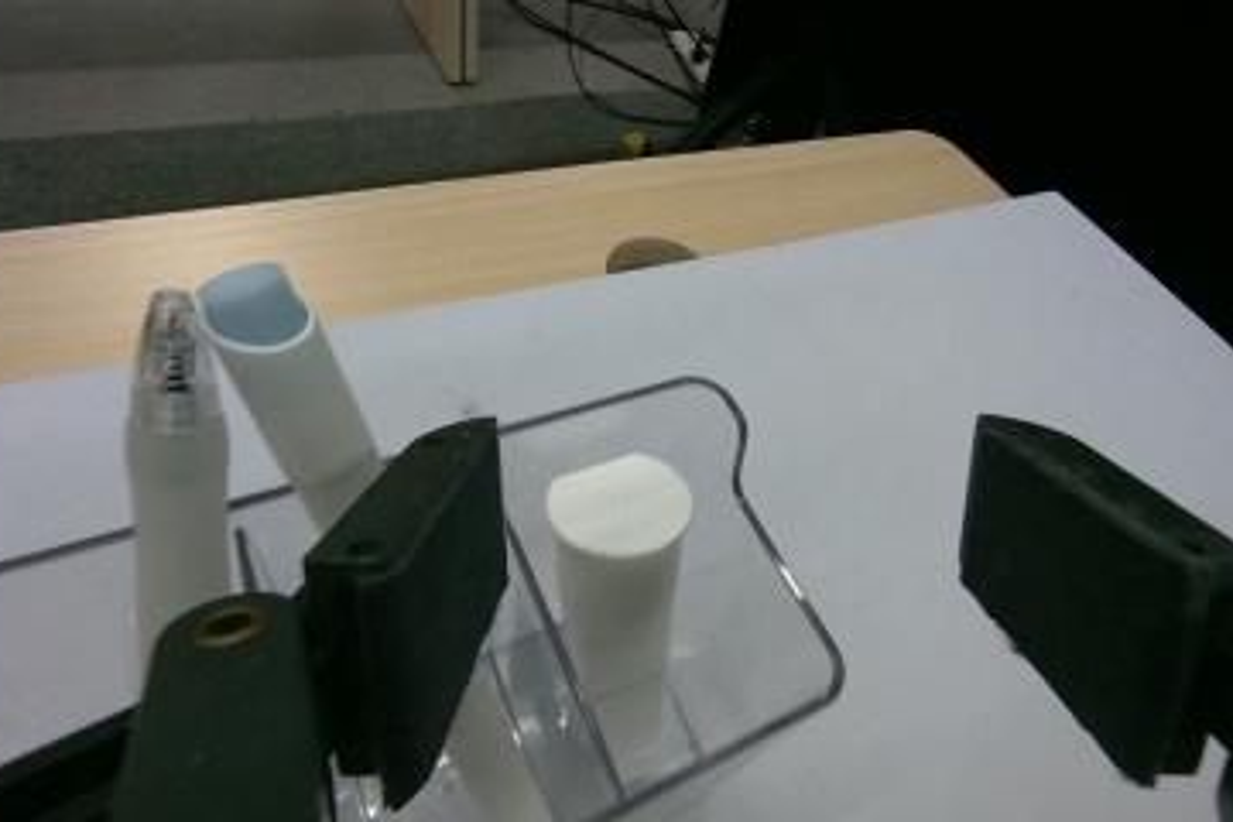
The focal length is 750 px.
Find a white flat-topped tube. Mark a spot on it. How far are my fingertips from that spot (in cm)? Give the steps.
Where the fingertips would meet: at (737, 460), depth ≈ 11.4 cm
White flat-topped tube: at (272, 351), depth ≈ 8.9 cm
Ahead = object depth - fingertip depth = 8.9 - 11.4 = -2.5 cm
Right of the fingertips ≈ -5.8 cm
Down from the fingertips ≈ -1.5 cm
Total distance = sqrt(ahead^2 + right^2 + down^2) = sqrt((-2.5)^2 + (-5.8)^2 + (-1.5)^2) = 6.5 cm
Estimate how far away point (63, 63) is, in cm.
134.0
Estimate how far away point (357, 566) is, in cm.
6.3
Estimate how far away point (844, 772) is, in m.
0.203
